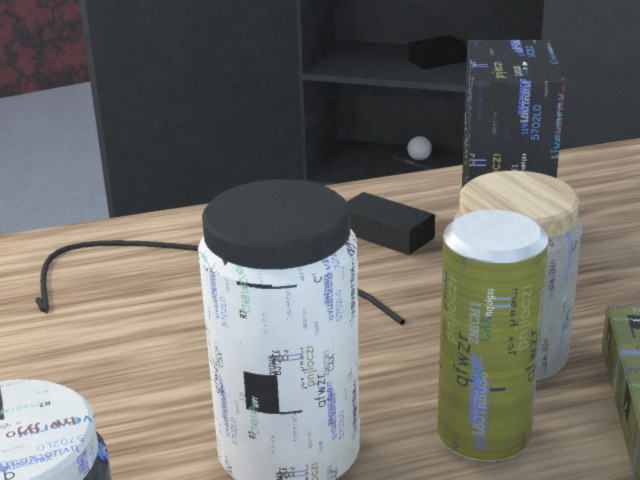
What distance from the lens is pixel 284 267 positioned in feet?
1.58

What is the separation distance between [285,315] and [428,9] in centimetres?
123.5

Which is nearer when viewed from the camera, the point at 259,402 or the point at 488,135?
the point at 259,402

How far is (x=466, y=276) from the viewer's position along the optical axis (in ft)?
1.69

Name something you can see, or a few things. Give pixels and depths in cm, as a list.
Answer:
- can (490, 333): 52.4 cm

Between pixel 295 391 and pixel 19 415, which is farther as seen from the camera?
pixel 295 391

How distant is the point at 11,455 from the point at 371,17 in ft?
4.56

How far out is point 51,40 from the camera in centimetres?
310.4

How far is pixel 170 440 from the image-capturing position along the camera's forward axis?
1.945ft

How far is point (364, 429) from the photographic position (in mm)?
597

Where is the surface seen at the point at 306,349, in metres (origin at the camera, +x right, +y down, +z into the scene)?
(-0.007, 0.054, 0.503)

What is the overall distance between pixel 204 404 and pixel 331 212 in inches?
7.13

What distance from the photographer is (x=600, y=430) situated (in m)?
0.59

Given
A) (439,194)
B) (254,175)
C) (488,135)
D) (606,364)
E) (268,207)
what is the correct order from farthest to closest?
(254,175), (439,194), (488,135), (606,364), (268,207)

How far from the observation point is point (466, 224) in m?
0.53

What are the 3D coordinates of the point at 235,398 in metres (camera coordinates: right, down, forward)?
(-0.043, 0.081, 0.523)

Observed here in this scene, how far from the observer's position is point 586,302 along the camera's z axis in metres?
0.71

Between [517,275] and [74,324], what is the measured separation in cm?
33.5
